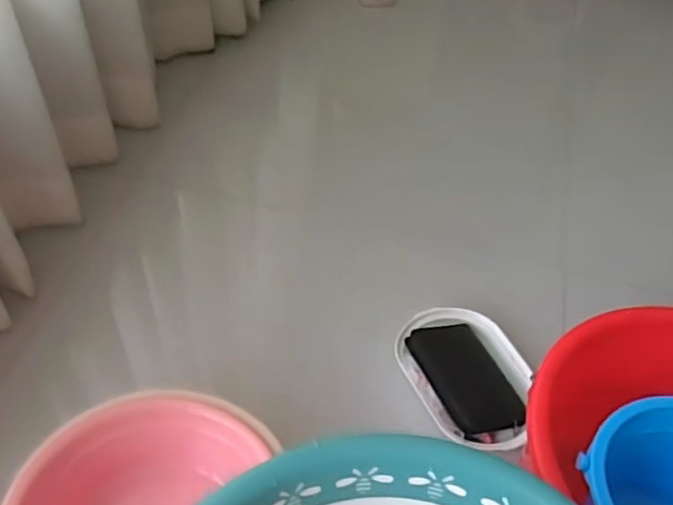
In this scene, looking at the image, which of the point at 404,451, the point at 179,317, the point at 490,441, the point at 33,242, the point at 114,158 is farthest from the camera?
the point at 179,317

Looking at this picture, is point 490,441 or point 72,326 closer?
point 490,441

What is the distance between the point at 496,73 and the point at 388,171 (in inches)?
18.73

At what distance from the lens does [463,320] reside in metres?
1.012

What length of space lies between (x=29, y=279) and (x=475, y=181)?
1539 mm

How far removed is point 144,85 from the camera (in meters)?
1.281

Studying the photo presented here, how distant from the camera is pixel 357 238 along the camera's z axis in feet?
7.813

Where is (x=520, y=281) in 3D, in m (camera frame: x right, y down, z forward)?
(0.587, 0.098, 2.122)

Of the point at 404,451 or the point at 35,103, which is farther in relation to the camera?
the point at 35,103

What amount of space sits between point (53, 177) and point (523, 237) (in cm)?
149.2

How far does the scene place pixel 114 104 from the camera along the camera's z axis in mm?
1229

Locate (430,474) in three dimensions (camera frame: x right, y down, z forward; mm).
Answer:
(73, 172, 497)

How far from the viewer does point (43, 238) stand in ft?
3.702

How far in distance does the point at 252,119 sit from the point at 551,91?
91.4 centimetres

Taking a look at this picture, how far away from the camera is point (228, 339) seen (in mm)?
2140

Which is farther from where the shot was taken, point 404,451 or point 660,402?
point 660,402

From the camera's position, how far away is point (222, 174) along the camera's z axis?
1.794 m

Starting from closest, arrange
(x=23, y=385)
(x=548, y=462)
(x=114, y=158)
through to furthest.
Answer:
(x=548, y=462)
(x=23, y=385)
(x=114, y=158)

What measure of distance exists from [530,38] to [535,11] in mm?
72

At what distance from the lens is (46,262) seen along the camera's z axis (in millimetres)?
1124

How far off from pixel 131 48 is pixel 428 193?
128.6 centimetres

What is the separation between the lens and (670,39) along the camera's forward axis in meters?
2.061

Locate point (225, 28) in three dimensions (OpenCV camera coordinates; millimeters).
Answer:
(-250, -499, 1549)
